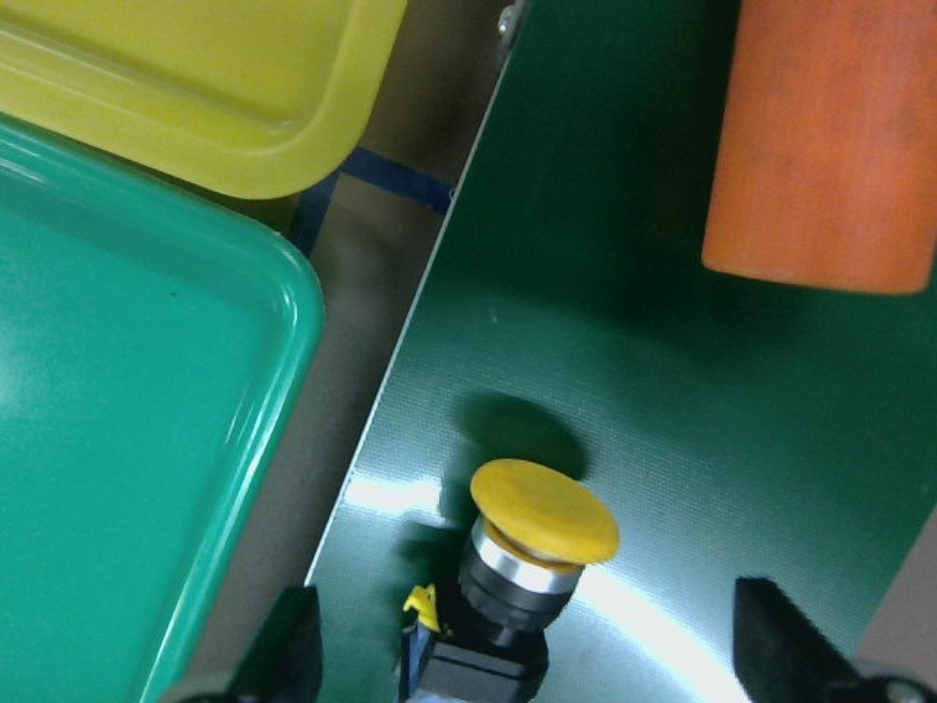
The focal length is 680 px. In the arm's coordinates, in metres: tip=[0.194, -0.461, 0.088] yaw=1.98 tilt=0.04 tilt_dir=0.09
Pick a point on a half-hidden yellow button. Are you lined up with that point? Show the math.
Half-hidden yellow button: pixel (545, 511)
Spot straight below the gripper: (521, 593)
Gap right in the picture ≈ 0.006 m
Gap up in the picture ≈ 0.019 m
Picture right, in the arm's axes = (cos(yaw), sin(yaw)) = (cos(1.98), sin(1.98)) = (-0.398, 0.917)
Picture up, in the arm's axes = (-sin(yaw), cos(yaw)) = (-0.917, -0.398)
Move = gap right · picture right + gap up · picture up = 0.006 · (-0.398, 0.917) + 0.019 · (-0.917, -0.398) = (-0.020, -0.002) m
Target = tip + move = (0.194, -0.461) + (-0.020, -0.002) = (0.174, -0.463) m
Distance to move = √((-0.020)² + (-0.002)²) = 0.02010 m
Lined up (within 0.02 m)? 0.02010 ≥ 0.02, so no
